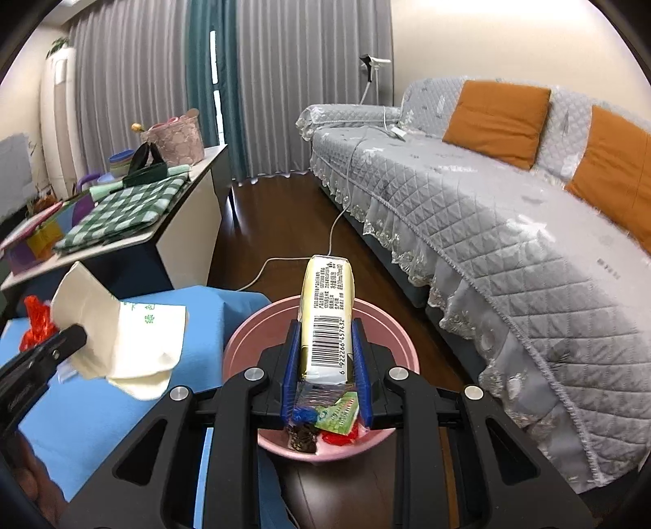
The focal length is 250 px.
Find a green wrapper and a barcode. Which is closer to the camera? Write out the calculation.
Green wrapper: at (337, 417), depth ≈ 41.9 cm
Barcode: at (326, 326), depth ≈ 11.1 cm
Compare the depths: 11.1 < 41.9
Answer: barcode
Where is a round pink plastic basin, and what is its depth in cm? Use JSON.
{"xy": [265, 329], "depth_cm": 36.7}
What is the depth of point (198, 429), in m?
0.06
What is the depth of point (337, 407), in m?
0.45
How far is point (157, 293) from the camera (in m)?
0.34
